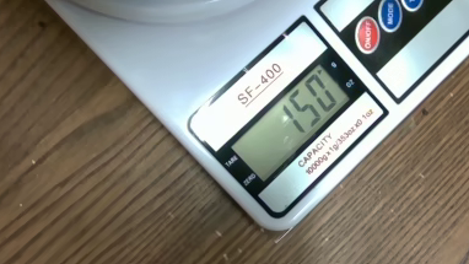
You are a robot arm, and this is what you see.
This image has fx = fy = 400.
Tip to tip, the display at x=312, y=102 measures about 0.05 m.
